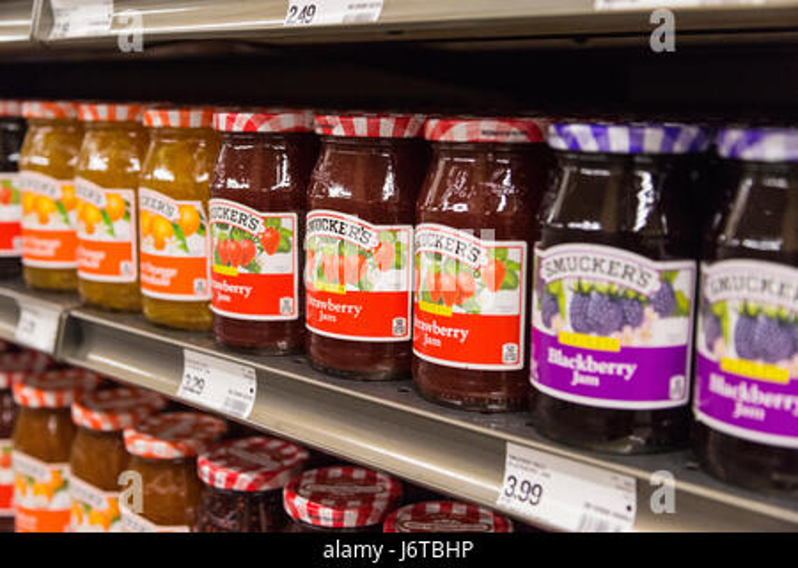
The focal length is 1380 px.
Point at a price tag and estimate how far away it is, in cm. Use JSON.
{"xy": [566, 492], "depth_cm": 58.8}
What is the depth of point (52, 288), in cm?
92.3
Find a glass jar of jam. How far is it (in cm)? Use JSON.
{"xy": [618, 290], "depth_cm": 56.8}
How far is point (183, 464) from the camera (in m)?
0.86
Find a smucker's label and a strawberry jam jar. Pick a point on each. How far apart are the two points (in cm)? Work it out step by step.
Smucker's label: pixel (612, 327), depth ≈ 56.9 cm
Strawberry jam jar: pixel (477, 263), depth ≈ 62.8 cm
Gap in the image plane ≈ 5.9 cm
Depth gap = 62.8 - 56.9 = 5.9 cm
Straight-line distance = √(gap in the image plane² + depth gap²) = √(5.9² + 5.9²) = 8.3 cm
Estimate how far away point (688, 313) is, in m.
0.57
